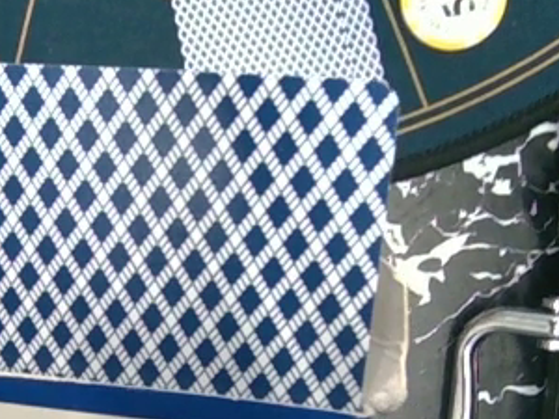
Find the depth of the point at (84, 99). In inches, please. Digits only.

3.2

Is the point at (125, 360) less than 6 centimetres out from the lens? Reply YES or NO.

NO.

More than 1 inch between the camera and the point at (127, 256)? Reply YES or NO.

YES.

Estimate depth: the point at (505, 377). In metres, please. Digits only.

0.356

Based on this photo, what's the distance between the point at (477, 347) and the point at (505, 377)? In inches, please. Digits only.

0.9

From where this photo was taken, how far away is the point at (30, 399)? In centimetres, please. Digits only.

8.2

